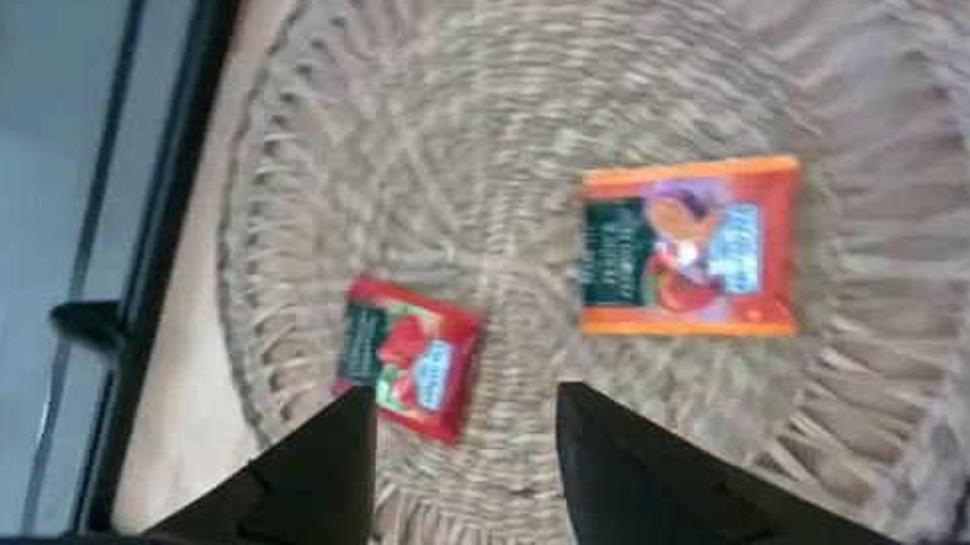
[INFO] the orange tea sachet seen at (688, 221) in-plane end effector correction: 9.3 cm right, then 0.2 cm up
[INFO] fingertips to the orange tea sachet seen at (688, 221) along approach axis: 14.0 cm
